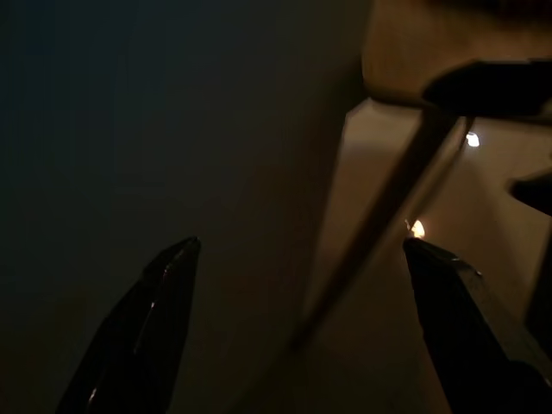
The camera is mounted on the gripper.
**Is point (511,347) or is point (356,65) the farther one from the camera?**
point (356,65)

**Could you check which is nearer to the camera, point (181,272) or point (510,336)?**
point (510,336)

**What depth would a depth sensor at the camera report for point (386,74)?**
~38.4 cm

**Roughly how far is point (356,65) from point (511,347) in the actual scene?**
~39.6 cm

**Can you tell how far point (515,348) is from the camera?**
~6.5 cm

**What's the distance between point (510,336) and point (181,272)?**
~7.6 cm

